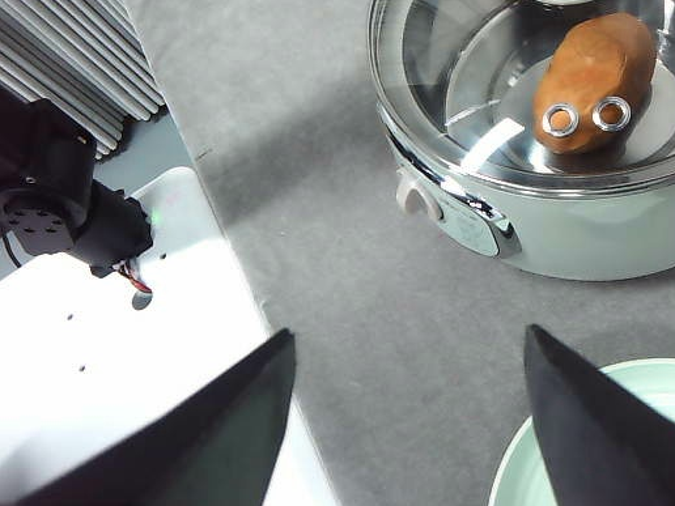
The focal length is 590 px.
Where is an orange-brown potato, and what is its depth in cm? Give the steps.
Location: (603, 59)
Endpoints: (560, 153), (630, 14)
Apparent size = √((630 − 560)² + (153 − 14)²) = 156 px
Real size ≈ 9.0 cm
Distance = focal length × real size / apparent size = 590 × 9.0 / 156 = 34.0 cm
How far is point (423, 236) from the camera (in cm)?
43.5
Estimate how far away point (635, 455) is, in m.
0.08
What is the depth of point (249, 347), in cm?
43.8
